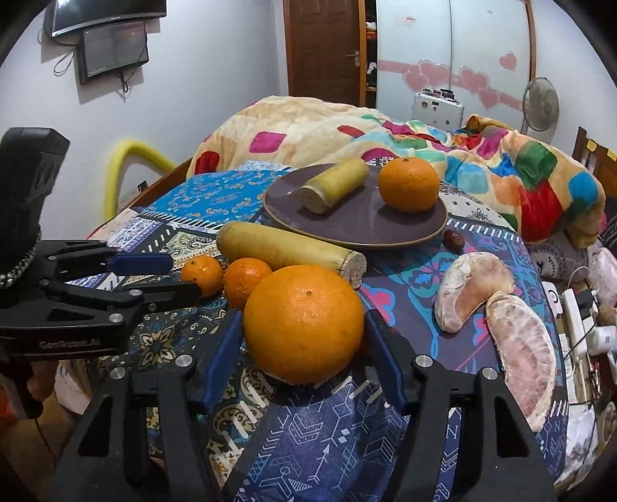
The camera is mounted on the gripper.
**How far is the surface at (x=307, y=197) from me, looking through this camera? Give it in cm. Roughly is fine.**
The camera is separated from the surface at (x=307, y=197) by 23 cm.

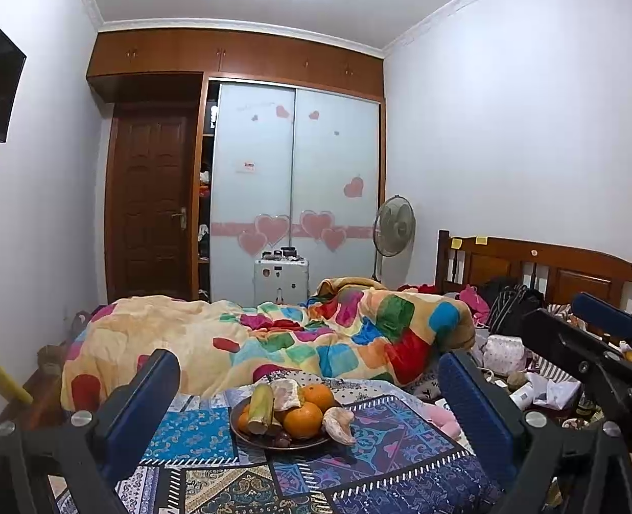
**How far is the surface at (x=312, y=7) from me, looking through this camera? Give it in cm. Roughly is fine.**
The camera is separated from the surface at (x=312, y=7) by 185 cm.

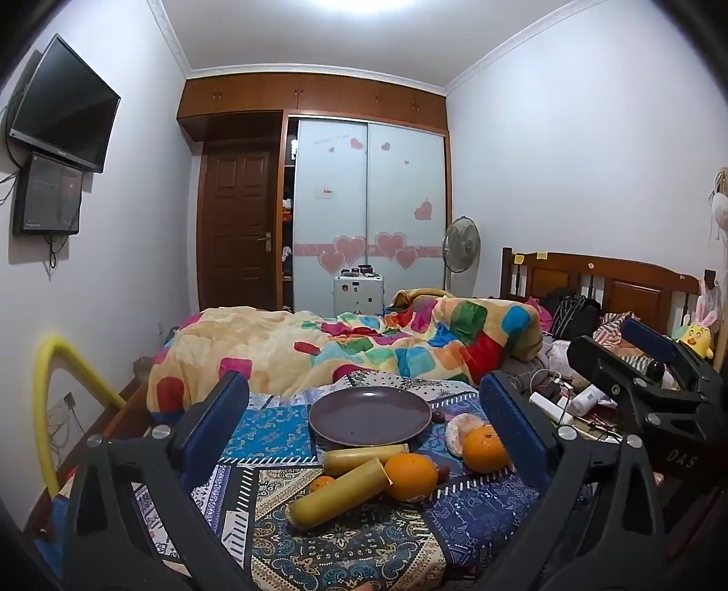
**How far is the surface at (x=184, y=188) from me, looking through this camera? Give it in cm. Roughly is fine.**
The camera is separated from the surface at (x=184, y=188) by 224 cm.

